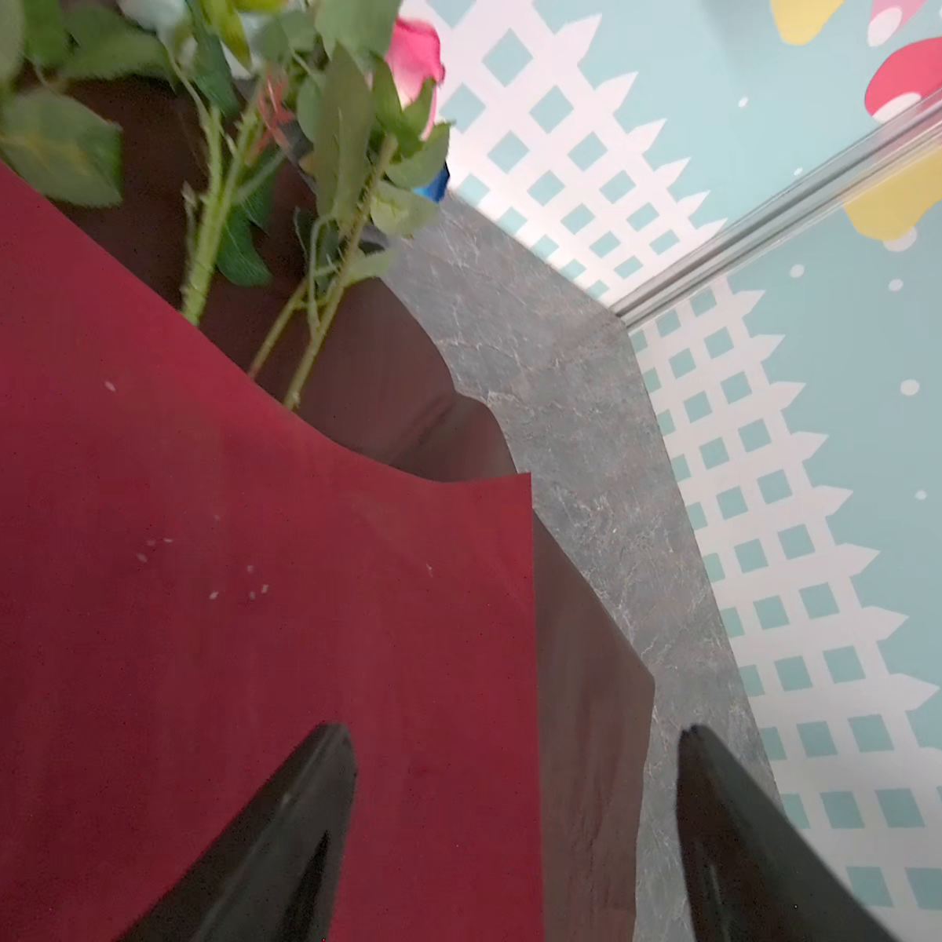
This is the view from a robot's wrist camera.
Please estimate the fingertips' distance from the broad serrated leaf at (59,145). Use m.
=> ~0.246 meters.
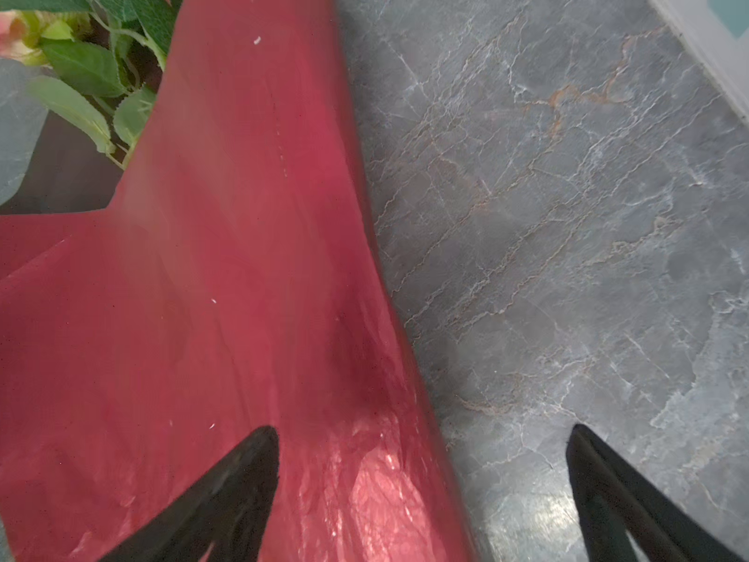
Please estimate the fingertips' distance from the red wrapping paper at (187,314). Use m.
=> ~0.136 meters.
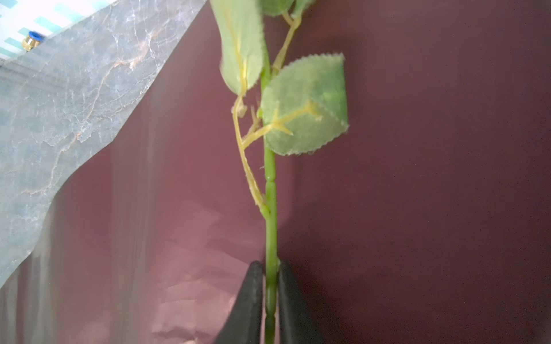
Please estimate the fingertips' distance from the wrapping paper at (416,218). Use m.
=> ~0.069 meters.
